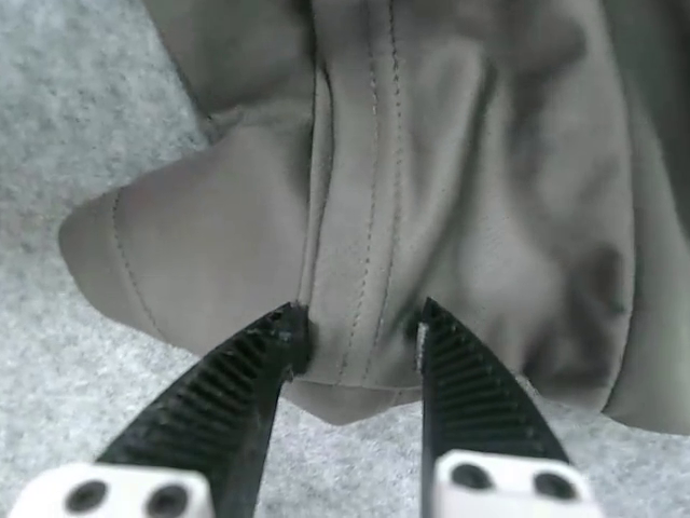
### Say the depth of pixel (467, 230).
134mm

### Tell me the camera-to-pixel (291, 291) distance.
136mm

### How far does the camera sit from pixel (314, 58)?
127mm

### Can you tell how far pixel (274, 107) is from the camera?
131mm

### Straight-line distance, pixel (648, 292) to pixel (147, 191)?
143mm

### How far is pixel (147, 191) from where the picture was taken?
138mm

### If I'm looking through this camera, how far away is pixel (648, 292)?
137mm

